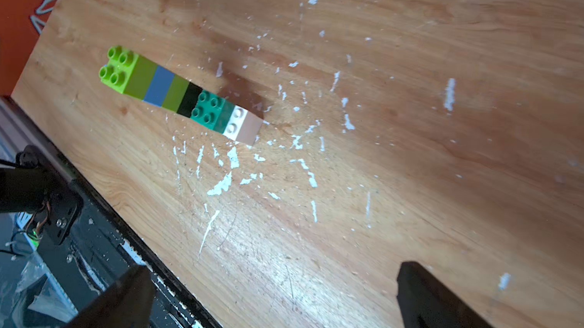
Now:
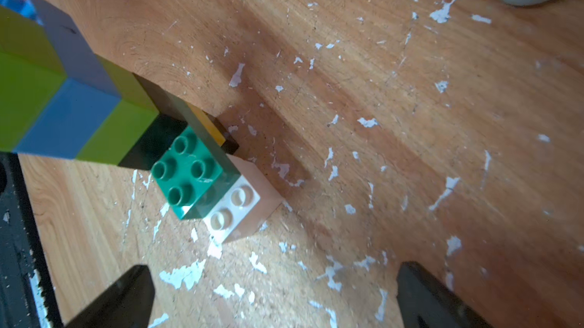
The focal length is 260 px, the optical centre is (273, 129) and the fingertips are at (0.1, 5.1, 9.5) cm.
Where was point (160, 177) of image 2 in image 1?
[196, 116]
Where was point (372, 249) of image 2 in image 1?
[311, 121]
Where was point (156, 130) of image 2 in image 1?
[190, 91]
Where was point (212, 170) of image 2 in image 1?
[221, 102]
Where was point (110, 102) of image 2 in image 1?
[171, 76]
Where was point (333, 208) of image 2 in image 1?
[288, 112]
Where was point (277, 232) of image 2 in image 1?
[265, 137]
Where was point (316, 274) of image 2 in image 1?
[289, 146]
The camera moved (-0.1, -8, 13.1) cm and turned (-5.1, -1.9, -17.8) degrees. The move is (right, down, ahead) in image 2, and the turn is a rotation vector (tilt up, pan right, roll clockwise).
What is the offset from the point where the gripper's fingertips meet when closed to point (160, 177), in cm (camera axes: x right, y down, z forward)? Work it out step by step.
Same point in image 1: (196, 116)
Lens distortion: small
With the camera's turn undone = (196, 116) rotated by (5.1, 1.9, 17.8) degrees = (216, 71)
Shift in y = 71 - 177 = -106 px
Pixels from centre = 71 - 129 = -58 px
Depth = (focal length * move down - pixels from centre * move ahead) / shift = (260 * (-8) - (-58) * 13.1) / (-106) = (-2080 - (-759.8)) / (-106) = -1320.2 / (-106) = 12.5 cm
Right of the camera = (x - centre x) * depth / focal length = (160 - 273) * 12.5 / 260 = -5.4 cm
Down from the camera = (y - centre y) * depth / focal length = (177 - 129) * 12.5 / 260 = 2.3 cm
Offset = (right, down, depth) - fingertips = (-5.4, 2.3, 12.5) - (0.1, 5.1, 9.5) = (-5.5, -2.8, 3.0) cm
Is that point where the fingertips would close? no
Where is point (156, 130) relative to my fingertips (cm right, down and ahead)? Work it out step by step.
Same point in image 1: (190, 91)
Lens distortion: small
With the camera's turn undone = (190, 91) rotated by (5.1, 1.9, 17.8) degrees = (217, 45)
Shift in y = 45 - 130 = -85 px
Pixels from centre = 45 - 129 = -84 px
Depth = (focal length * move down - pixels from centre * move ahead) / shift = (260 * (-8) - (-84) * 13.1) / (-85) = (-2080 - (-1100.4)) / (-85) = -979.6 / (-85) = 11.5 cm
Right of the camera = (x - centre x) * depth / focal length = (156 - 273) * 11.5 / 260 = -5.2 cm
Down from the camera = (y - centre y) * depth / focal length = (130 - 129) * 11.5 / 260 = 0.0 cm
Offset = (right, down, depth) - fingertips = (-5.2, 0.0, 11.5) - (0.1, 5.1, 9.5) = (-5.3, -5.1, 2.0) cm
Is that point where the fingertips would close? no
